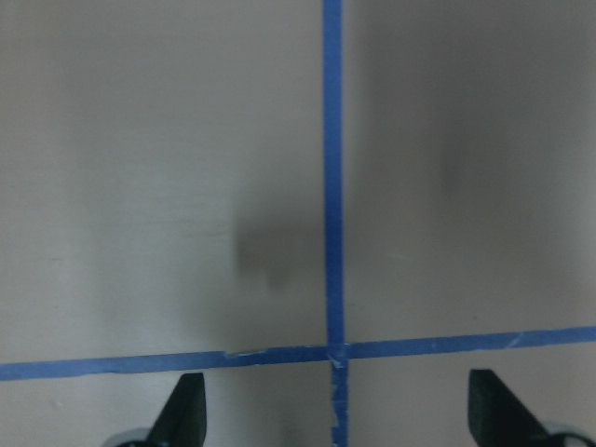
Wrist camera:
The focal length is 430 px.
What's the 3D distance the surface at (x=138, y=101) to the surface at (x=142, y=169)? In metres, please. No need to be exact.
About 0.03 m.
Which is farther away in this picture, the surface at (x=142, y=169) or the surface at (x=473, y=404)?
The surface at (x=142, y=169).
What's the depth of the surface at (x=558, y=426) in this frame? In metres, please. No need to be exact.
About 0.26 m.
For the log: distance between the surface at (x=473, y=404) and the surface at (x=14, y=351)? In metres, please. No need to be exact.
About 0.23 m.
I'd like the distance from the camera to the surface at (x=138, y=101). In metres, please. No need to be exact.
About 0.22 m.
